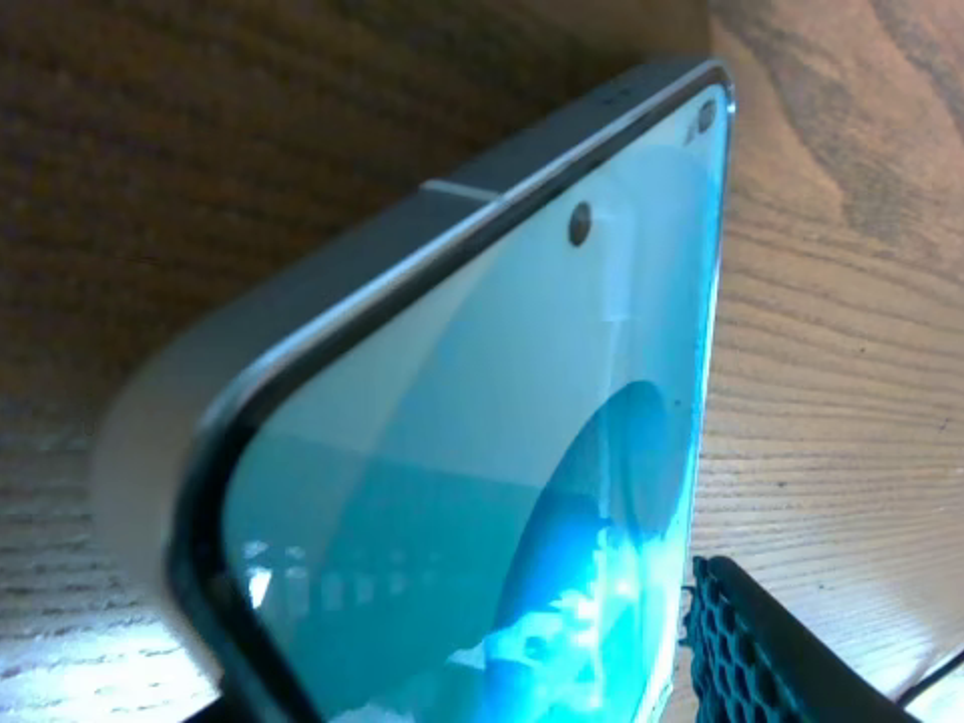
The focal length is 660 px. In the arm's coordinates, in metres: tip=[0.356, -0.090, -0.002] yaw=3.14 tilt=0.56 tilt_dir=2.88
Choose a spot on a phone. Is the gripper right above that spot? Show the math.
Phone: at (396, 458)
Spot straight below the gripper: (508, 540)
Gap right in the image ≈ -0.020 m
Gap up in the image ≈ 0.039 m
Image right, in the arm's axes = (cos(yaw), sin(yaw)) = (cos(3.14), sin(3.14)) = (-1.000, 0.002)
Image up, in the arm's axes = (-sin(yaw), cos(yaw)) = (-0.002, -1.000)
Move = gap right × image right + gap up × image up = -0.020 × (-1.000, 0.002) + 0.039 × (-0.002, -1.000) = (0.020, -0.039) m
Goal = tip + move = (0.356, -0.090) + (0.020, -0.039) = (0.376, -0.129) m
Distance to move = √(0.020² + (-0.039)²) = 0.044 m
Lined up (within 0.02 m)? 0.044 ≥ 0.02, so no
